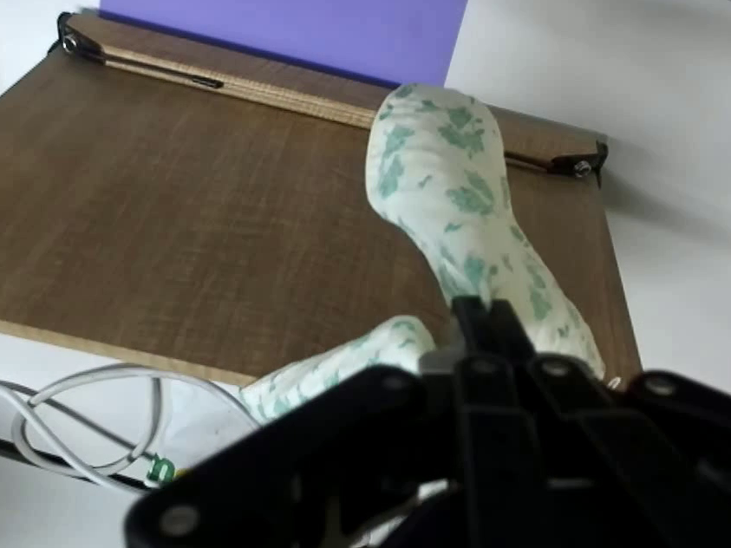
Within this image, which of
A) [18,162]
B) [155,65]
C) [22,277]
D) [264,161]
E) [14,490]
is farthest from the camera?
[14,490]

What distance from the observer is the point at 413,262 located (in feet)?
1.183

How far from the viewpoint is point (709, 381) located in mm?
565

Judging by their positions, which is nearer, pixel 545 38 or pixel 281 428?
pixel 281 428

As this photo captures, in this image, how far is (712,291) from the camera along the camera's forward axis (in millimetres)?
531

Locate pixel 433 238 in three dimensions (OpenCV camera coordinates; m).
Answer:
(0.019, -0.010, 0.183)

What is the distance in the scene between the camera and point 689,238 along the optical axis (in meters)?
0.514

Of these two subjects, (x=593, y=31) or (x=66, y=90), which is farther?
(x=593, y=31)

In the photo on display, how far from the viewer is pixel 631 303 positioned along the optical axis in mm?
539

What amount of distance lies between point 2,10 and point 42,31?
0.031 meters

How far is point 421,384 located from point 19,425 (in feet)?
2.010

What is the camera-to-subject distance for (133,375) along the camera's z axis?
1.905ft

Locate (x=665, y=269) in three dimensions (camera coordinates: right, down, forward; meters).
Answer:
(0.249, -0.004, 0.525)

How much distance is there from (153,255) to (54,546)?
51.1 centimetres

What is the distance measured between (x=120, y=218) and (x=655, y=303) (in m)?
0.429

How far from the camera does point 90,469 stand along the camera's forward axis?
0.623 metres

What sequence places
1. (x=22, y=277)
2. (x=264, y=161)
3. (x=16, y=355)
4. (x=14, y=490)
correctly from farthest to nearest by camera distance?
1. (x=14, y=490)
2. (x=16, y=355)
3. (x=264, y=161)
4. (x=22, y=277)

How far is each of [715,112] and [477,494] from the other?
0.488 m

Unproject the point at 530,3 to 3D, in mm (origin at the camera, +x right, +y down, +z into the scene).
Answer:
(118, -195, 454)

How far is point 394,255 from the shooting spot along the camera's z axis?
0.362 m

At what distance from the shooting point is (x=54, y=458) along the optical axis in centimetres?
63.3

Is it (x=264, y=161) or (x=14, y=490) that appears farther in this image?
(x=14, y=490)
